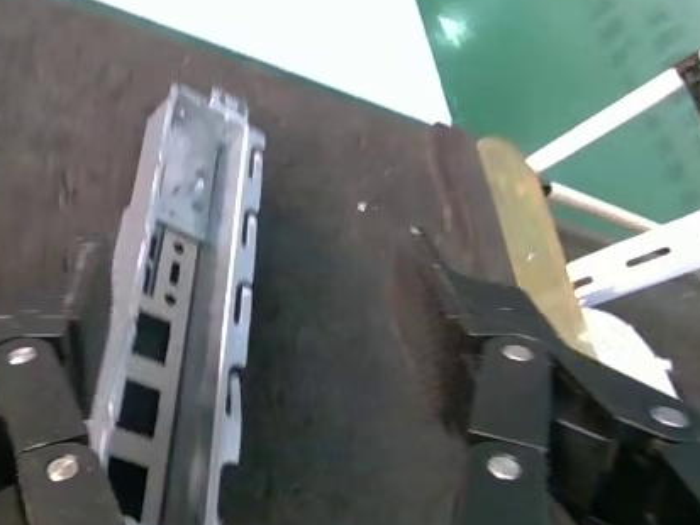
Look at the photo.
> So how far away from us is point (x=444, y=127) in this picture, in cm?
33.9 cm
> So how far away from us is point (x=19, y=5) in this picture, in cm?
21.3 cm
> So how far away from us is point (x=282, y=173) in this picture, in cm?
26.2 cm
> So how far away from us is point (x=621, y=497) in this picture, in cm?
11.4 cm
> So how far away from us is point (x=261, y=375) in this picture, in cm?
22.1 cm
> So how far away from us is point (x=2, y=192) in this picture, in cm?
18.5 cm
